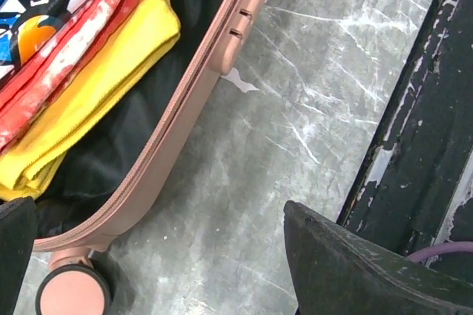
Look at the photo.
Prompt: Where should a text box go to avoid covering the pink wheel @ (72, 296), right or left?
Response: right

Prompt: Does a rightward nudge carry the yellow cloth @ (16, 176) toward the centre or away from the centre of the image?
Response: toward the centre

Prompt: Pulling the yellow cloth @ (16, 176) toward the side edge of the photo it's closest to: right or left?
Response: left

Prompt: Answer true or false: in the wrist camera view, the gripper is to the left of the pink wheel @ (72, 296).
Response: false

